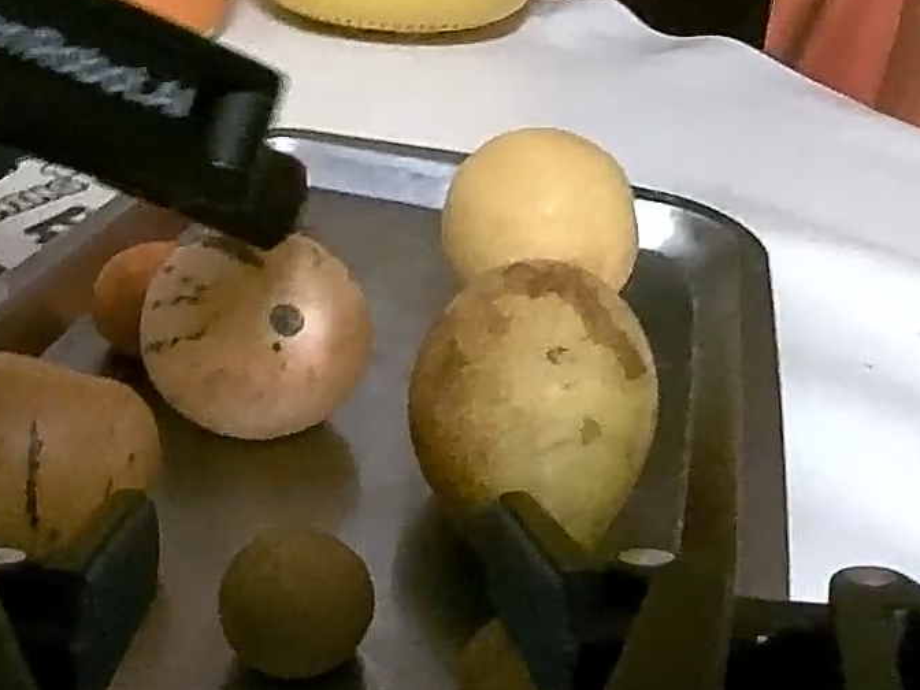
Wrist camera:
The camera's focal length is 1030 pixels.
Ignore everything else; how wide is the small brown ball-shaped fruit seen at (295, 601)? (Unit: mm) Just the number.
Answer:
27
From this vantage point, how far off is the tray seen at (741, 310)? (Unit: mm) Just the number.
Answer:
277
What is the depth value of the small brown ball-shaped fruit seen at (295, 601)? (Unit: mm) Just the number.
Answer:
165
